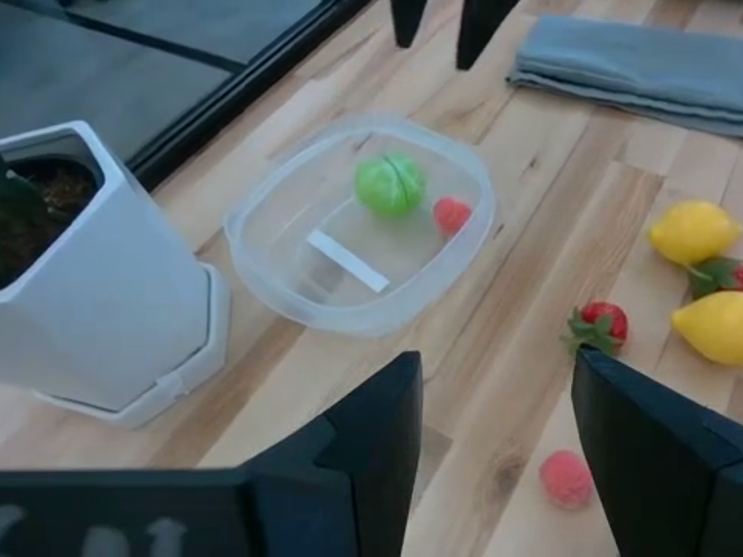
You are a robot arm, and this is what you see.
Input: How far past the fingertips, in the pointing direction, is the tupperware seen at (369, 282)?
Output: 24.5 centimetres.
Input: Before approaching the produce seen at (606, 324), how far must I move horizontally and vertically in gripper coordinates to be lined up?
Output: Right: 8.3 centimetres / down: 6.8 centimetres.
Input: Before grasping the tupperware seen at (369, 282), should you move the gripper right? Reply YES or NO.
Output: NO.
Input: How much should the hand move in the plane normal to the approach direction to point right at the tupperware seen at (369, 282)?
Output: Left: 6.8 centimetres / down: 6.8 centimetres.
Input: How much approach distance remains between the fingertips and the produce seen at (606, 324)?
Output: 17.4 centimetres.
